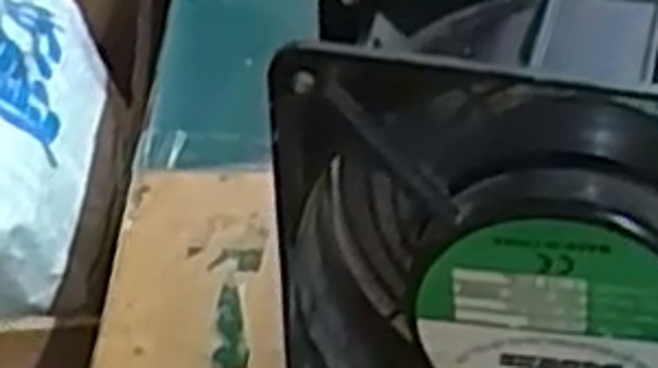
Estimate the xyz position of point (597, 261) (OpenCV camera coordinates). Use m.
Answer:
(0.052, 0.015, 0.252)

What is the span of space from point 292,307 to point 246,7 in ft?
0.746

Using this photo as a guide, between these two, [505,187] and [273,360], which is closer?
[505,187]

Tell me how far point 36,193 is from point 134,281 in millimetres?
149

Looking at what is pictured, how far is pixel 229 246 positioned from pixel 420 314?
0.122 m

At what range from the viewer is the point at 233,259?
1.239 ft

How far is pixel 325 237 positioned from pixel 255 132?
0.133 meters

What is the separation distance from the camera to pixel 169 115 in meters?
0.444

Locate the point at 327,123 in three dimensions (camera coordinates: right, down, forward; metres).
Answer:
(0.000, -0.012, 0.253)

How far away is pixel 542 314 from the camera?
0.263 meters

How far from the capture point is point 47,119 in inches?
22.01

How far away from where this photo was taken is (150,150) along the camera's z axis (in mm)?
429

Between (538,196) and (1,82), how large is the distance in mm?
348

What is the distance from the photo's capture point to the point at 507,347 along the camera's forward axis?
272mm

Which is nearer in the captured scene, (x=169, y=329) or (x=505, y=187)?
(x=505, y=187)

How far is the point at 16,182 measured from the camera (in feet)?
1.641

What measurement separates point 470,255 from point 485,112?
4.2cm

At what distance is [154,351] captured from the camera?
0.350 m

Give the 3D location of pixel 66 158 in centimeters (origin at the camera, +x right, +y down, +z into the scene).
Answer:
(-11.1, -1.1, 55.3)

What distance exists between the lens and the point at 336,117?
0.251 meters
